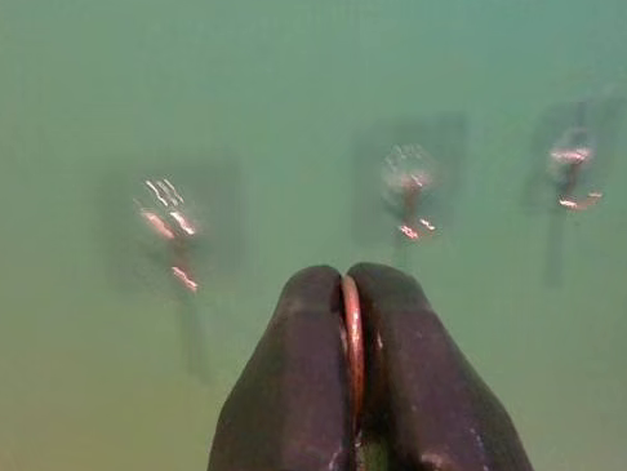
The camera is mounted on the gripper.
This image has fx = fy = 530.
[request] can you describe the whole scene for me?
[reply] two dark, rounded gripper fingers come up from the bottom of the view with a thin, curved reddish object held between them. behind them is a plain green surface with three blurry, shiny hook-like shapes, each in front of a darker squarish patch. the background is out of focus, so the details there are hard to make out.
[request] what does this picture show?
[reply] two dark gripper fingers pinching a thin, curved coppery object, with three blurry shiny hook-like things on a green background.
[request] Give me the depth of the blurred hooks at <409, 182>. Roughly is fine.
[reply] 23 centimeters.
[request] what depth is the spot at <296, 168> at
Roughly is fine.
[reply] 21 centimeters.
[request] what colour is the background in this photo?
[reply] mostly a dull green
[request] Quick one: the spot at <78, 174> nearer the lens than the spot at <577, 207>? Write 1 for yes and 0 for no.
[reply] 1
